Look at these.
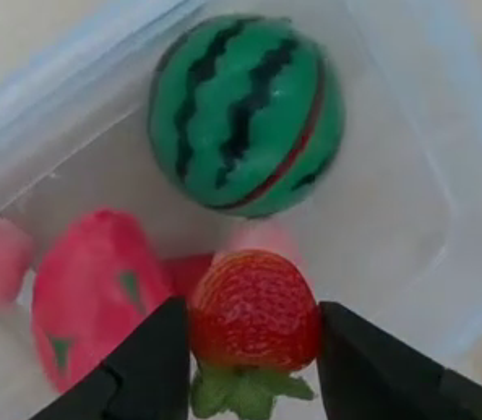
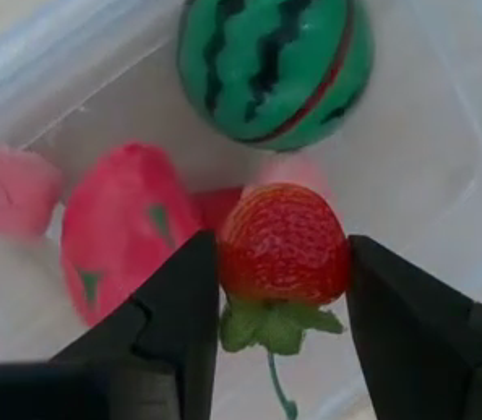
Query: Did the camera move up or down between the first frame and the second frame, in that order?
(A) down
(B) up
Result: (A)
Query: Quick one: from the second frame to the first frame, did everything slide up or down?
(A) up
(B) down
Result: (B)
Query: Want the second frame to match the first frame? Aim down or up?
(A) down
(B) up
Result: (B)
